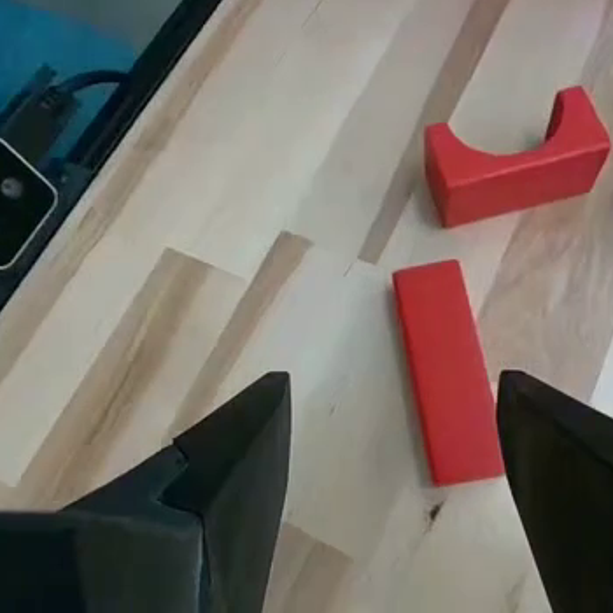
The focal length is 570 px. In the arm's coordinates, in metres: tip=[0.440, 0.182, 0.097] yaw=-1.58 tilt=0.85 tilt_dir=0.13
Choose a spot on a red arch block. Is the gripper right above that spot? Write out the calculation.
Red arch block: pixel (517, 158)
Going straight down, the gripper lands at: (412, 481)
Error right in the image ≈ 0.044 m
Error up in the image ≈ 0.103 m
Image right, in the arm's axes = (cos(yaw), sin(yaw)) = (cos(-1.58), sin(-1.58)) = (-0.009, -1.000)
Image up, in the arm's axes = (-sin(yaw), cos(yaw)) = (1.000, -0.009)
Move = error right × image right + error up × image up = 0.044 × (-0.009, -1.000) + 0.103 × (1.000, -0.009) = (0.103, -0.045) m
Target = tip + move = (0.440, 0.182) + (0.103, -0.045) = (0.543, 0.137) m
Distance to move = √(0.103² + (-0.045)²) = 0.112 m
Lined up (within 0.02 m)? 0.112 ≥ 0.02, so no
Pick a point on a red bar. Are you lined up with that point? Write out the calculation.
Red bar: pixel (447, 394)
Going straight down, the gripper lands at: (412, 481)
Error right in the image ≈ 0.014 m
Error up in the image ≈ 0.024 m
Image right, in the arm's axes = (cos(yaw), sin(yaw)) = (cos(-1.58), sin(-1.58)) = (-0.009, -1.000)
Image up, in the arm's axes = (-sin(yaw), cos(yaw)) = (1.000, -0.009)
Move = error right × image right + error up × image up = 0.014 × (-0.009, -1.000) + 0.024 × (1.000, -0.009) = (0.024, -0.014) m
Target = tip + move = (0.440, 0.182) + (0.024, -0.014) = (0.464, 0.168) m
Distance to move = √(0.024² + (-0.014)²) = 0.028 m
Lined up (within 0.02 m)? 0.028 ≥ 0.02, so no
